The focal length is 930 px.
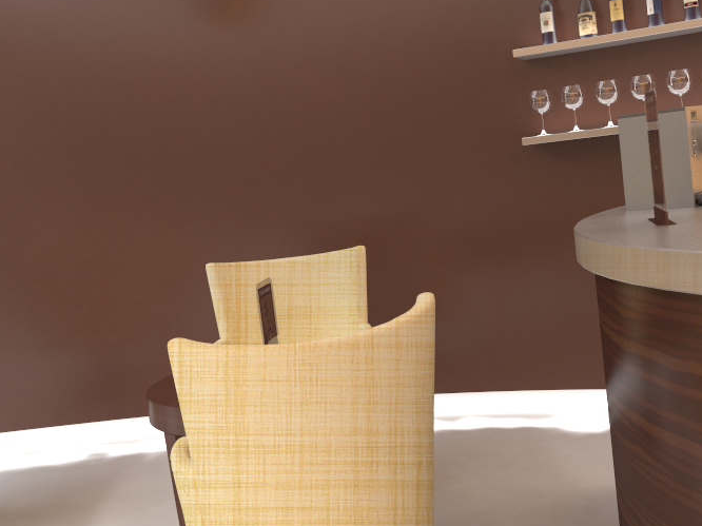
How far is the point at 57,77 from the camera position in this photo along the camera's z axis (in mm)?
5145

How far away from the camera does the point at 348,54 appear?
16.2 ft

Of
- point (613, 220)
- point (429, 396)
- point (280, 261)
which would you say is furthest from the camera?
point (280, 261)

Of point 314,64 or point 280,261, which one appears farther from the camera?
point 314,64

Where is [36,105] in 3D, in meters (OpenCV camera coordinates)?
(-1.75, -0.87, 5.17)

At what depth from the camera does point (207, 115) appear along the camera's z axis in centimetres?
511

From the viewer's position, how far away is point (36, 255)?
5.26 metres

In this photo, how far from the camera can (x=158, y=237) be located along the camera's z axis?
17.1ft

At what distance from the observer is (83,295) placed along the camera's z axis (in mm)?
5273

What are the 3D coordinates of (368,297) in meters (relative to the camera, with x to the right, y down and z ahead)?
(0.09, 0.19, 5.09)

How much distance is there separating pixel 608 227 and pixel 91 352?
3.40m

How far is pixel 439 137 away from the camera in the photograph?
16.0 ft

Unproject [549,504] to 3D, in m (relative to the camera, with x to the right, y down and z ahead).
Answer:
(0.76, 0.93, 3.61)

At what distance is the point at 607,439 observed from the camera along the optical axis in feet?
14.1

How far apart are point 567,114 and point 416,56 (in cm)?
84

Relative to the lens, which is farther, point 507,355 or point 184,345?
point 507,355

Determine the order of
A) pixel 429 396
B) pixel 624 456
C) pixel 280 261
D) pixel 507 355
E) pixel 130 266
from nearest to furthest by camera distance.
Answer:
pixel 429 396, pixel 624 456, pixel 280 261, pixel 507 355, pixel 130 266

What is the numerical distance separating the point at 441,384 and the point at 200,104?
2008mm

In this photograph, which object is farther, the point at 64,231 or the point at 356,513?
the point at 64,231

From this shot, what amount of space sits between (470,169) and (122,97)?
1951 mm

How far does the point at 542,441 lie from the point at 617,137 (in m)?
1.51

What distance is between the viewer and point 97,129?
5.17m

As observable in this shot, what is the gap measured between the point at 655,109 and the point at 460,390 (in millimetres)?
2614
